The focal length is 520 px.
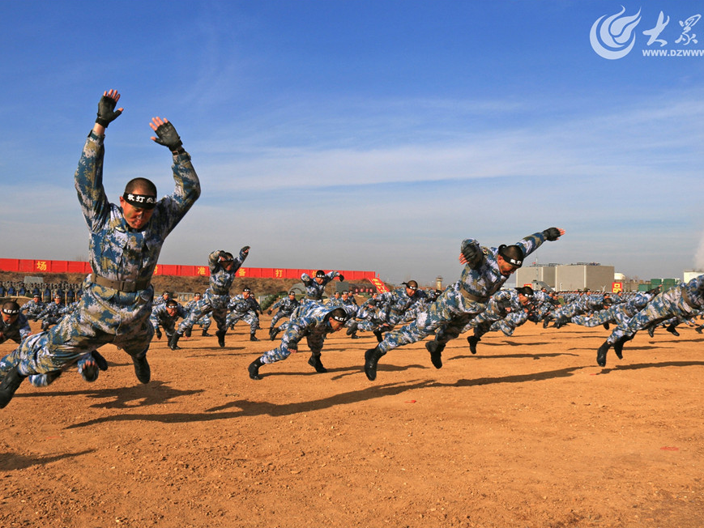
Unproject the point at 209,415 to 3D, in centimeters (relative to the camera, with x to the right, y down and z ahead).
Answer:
(-174, 185, 635)

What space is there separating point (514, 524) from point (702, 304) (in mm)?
7979

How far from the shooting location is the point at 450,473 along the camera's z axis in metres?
4.32

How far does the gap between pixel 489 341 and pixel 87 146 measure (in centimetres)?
1379

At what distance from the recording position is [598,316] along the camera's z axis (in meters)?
15.8

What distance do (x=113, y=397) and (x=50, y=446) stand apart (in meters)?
2.40

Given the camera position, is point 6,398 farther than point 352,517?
Yes

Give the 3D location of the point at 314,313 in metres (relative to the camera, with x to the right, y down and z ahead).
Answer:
(-0.59, 0.79, 8.25)

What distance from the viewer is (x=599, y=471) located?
4.38 metres

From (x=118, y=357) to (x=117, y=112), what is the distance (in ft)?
26.6

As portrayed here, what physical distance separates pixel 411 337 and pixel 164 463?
14.3ft

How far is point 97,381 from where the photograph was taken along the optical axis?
8388mm

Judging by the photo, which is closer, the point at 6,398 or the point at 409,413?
the point at 6,398

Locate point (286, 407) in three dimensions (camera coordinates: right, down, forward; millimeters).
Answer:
(-855, 1871, 6783)

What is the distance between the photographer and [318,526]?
11.0ft

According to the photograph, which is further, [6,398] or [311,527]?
[6,398]

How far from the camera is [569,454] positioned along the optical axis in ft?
15.9

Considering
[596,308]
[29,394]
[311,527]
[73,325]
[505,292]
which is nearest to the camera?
[311,527]

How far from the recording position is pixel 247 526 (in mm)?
3344

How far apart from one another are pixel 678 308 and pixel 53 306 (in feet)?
69.1

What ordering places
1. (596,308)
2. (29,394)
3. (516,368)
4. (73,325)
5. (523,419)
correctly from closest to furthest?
1. (73,325)
2. (523,419)
3. (29,394)
4. (516,368)
5. (596,308)

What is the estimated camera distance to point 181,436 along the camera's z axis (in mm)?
5332

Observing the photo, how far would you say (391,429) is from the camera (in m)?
5.67
